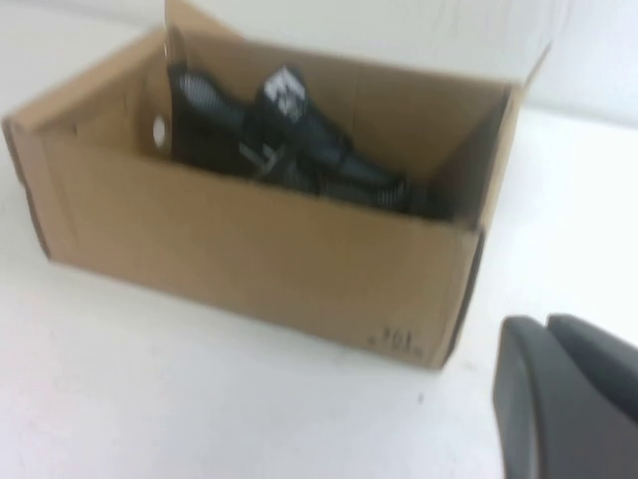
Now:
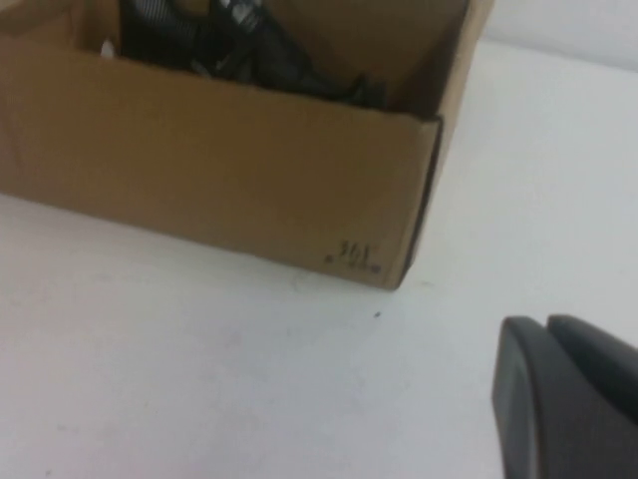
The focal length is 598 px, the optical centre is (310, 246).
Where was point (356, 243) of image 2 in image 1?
[399, 330]
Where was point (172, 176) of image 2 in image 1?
[224, 265]
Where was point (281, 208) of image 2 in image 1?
[327, 296]
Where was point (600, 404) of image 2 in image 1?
on the gripper
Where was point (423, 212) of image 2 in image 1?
[464, 303]
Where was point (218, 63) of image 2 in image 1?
[265, 149]
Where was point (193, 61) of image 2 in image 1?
[241, 144]
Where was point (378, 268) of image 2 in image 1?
[421, 352]
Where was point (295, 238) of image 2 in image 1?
[340, 322]
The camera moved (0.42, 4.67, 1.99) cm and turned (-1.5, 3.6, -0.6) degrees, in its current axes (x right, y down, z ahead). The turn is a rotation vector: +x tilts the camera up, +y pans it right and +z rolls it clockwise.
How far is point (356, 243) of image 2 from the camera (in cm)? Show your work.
Same point in image 1: (399, 330)
Lens distortion: small
Without the rotation = (399, 330) rotated by (1.5, -3.6, 0.6) degrees = (360, 314)
Disparity in y = 314 - 243 = 71 px
Pixels from centre = 314 - 246 = 68 px
Depth = (focal length * move down - pixels from centre * move ahead) / disparity = (598 * 4.67 - 68 * 1.99) / 71 = (2792.66 - 135.32) / 71 = 2657.34 / 71 = 37.4 cm
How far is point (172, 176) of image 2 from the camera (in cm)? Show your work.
Same point in image 1: (224, 265)
Lens distortion: small
Without the rotation = (224, 265) rotated by (1.5, -3.6, 0.6) degrees = (185, 248)
Disparity in y = 248 - 176 = 72 px
Pixels from centre = 248 - 246 = 2 px
Depth = (focal length * move down - pixels from centre * move ahead) / disparity = (598 * 4.67 - 2 * 1.99) / 72 = (2792.66 - 3.98) / 72 = 2788.68 / 72 = 38.7 cm
